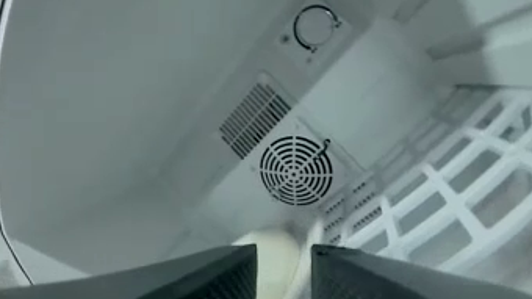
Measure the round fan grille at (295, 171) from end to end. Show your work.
Physical size ~ 7.8 cm
Opposite edges: (260, 171), (332, 171)
Apparent size = 332 - 260 = 72 px
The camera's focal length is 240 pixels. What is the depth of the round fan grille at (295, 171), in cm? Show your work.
Depth = focal length * physical size / apparent size = 240 * 7.8 / 72 = 26.0 cm
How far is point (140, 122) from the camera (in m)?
0.190
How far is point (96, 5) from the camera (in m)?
0.086
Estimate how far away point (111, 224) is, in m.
0.220
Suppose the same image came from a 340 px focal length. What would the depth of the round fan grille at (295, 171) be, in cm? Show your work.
Depth = focal length * physical size / apparent size = 340 * 7.8 / 72 = 36.8 cm
